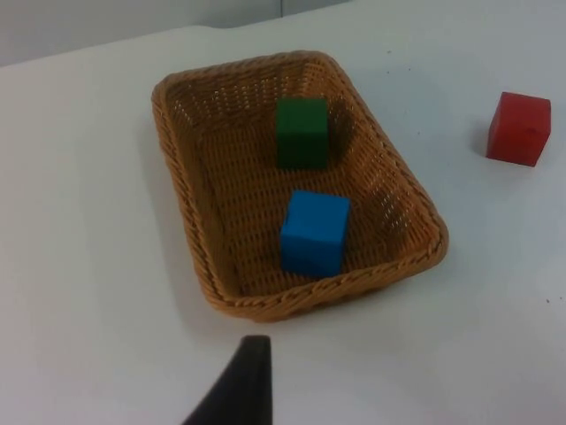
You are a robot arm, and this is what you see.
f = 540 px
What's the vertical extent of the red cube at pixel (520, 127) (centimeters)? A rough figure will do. 5 cm
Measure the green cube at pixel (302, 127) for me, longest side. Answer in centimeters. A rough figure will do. 7 cm
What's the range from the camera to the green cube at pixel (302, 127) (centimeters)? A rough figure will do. 51 cm
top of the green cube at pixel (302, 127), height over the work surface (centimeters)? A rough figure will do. 6 cm
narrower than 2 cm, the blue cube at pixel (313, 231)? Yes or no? no
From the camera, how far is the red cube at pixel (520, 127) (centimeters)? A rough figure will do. 53 cm
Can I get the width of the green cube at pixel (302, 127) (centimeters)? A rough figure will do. 5 cm
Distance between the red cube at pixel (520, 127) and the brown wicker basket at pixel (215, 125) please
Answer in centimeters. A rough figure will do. 30 cm
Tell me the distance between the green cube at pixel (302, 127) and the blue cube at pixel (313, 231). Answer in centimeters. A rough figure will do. 12 cm
